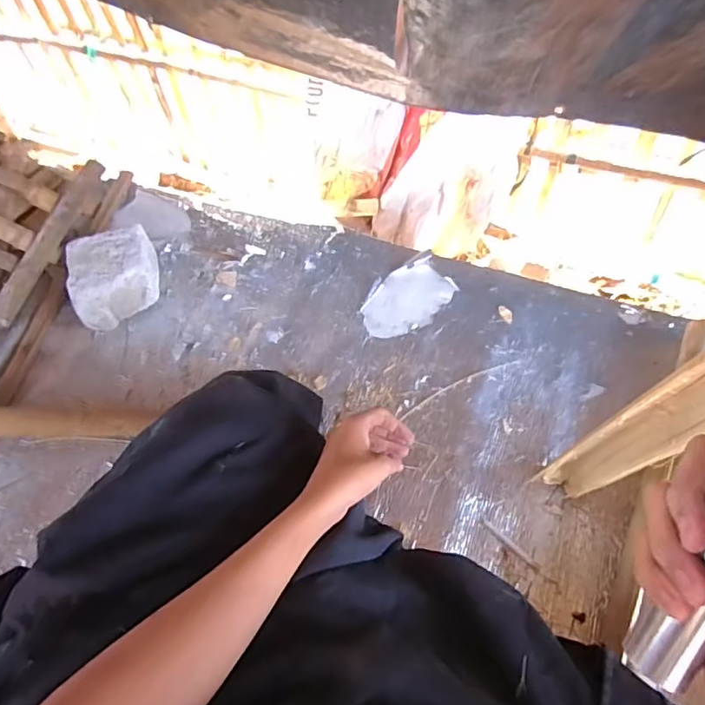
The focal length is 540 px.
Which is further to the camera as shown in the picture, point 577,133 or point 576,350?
point 577,133

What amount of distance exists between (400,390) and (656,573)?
0.50 meters

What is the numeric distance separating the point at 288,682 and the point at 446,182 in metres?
1.15

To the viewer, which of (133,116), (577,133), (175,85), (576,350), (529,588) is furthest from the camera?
(133,116)

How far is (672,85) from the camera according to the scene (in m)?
1.01

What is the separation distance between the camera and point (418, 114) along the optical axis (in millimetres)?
1188

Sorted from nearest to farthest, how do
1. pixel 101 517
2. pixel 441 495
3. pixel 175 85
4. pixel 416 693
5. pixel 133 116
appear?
pixel 416 693, pixel 101 517, pixel 441 495, pixel 175 85, pixel 133 116

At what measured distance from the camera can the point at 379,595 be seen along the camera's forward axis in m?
0.52

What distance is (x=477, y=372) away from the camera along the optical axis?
749 mm

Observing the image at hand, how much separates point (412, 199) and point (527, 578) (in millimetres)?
990

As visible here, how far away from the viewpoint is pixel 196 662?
42.5cm

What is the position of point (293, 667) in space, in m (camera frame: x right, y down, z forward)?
(-0.046, 0.246, 0.424)

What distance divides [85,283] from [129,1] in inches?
40.42

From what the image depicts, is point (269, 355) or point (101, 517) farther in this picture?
point (269, 355)

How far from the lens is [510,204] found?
4.933ft

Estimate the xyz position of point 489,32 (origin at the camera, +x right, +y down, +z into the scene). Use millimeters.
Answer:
(241, -564, 948)

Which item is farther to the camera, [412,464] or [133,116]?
[133,116]

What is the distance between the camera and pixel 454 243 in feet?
4.80

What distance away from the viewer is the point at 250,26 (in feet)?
3.92

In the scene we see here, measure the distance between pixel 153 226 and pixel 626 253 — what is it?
1168 mm

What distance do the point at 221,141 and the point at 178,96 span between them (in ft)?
0.59

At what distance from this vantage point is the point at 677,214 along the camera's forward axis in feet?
4.30

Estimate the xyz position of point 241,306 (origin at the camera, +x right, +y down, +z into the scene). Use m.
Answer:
(-0.171, -0.072, 0.837)
